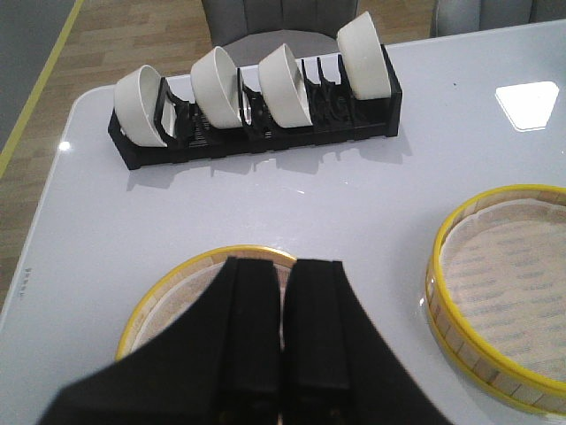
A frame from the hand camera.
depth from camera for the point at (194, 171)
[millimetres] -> 629 millimetres
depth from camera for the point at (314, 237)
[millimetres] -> 535 millimetres
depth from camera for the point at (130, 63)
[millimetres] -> 2318 millimetres
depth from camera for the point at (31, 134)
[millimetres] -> 2043 millimetres
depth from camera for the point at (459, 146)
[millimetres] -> 603 millimetres
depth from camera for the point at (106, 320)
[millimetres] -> 493 millimetres
